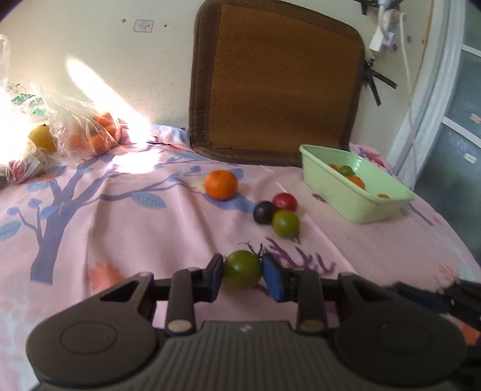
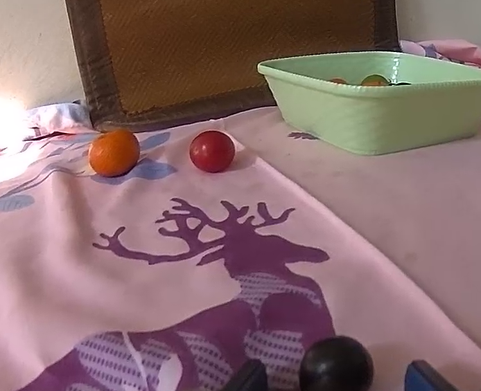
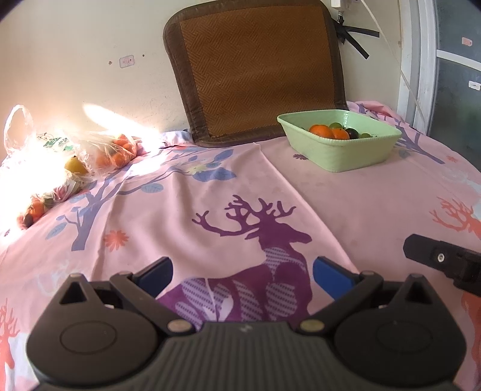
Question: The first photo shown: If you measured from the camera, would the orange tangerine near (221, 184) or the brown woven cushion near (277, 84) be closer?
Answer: orange tangerine

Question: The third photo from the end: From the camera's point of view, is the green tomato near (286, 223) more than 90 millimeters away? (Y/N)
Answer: Y.

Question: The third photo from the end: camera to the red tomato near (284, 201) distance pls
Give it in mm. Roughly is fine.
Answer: 241

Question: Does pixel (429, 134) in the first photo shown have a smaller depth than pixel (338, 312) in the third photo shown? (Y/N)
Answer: N.

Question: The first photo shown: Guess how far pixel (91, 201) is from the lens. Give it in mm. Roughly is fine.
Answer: 189

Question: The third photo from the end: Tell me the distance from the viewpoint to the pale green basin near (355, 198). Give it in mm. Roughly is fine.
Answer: 257

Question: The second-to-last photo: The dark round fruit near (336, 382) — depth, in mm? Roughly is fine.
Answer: 140

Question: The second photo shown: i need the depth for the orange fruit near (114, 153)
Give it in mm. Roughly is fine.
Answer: 330

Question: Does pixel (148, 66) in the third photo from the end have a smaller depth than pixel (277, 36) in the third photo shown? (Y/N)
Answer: Y.

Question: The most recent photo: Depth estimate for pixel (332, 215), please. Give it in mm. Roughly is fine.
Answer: 225

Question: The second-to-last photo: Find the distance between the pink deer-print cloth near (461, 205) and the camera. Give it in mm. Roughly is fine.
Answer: 261

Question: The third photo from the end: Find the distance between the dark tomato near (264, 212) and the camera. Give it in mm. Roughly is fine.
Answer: 224

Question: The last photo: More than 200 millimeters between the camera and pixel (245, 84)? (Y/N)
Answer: Y.

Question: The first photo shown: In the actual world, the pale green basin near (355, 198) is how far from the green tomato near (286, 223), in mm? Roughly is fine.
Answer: 112

